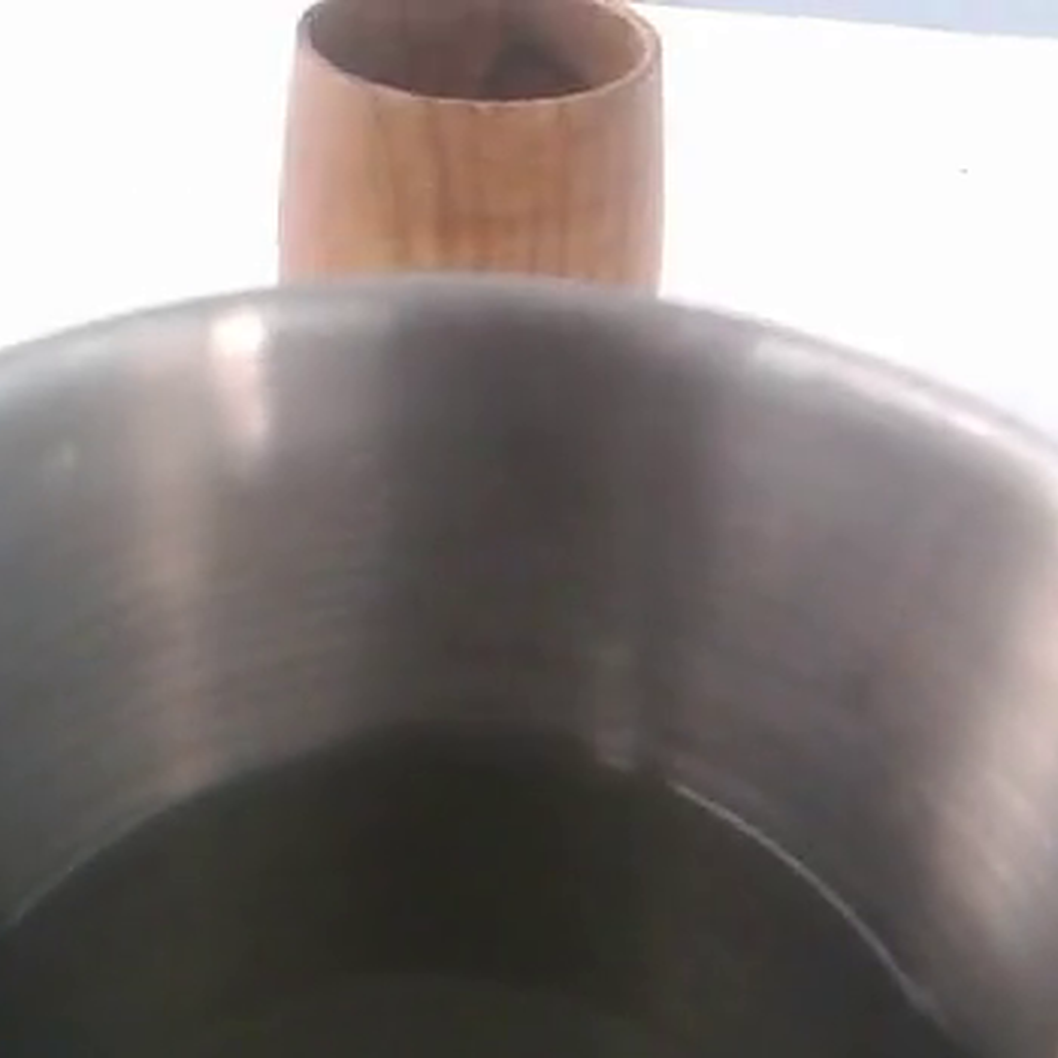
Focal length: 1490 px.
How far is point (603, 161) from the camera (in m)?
0.276
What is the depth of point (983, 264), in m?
0.401
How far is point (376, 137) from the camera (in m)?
0.270
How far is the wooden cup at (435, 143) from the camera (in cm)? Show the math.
True span ≈ 7.1 cm
Edge pixels: (288, 143), (660, 143)
Span in pixels = 660 - 288 = 372 px
Depth = focal length × true span / span in pixels = 1490 × 7.1 / 372 = 28.4 cm
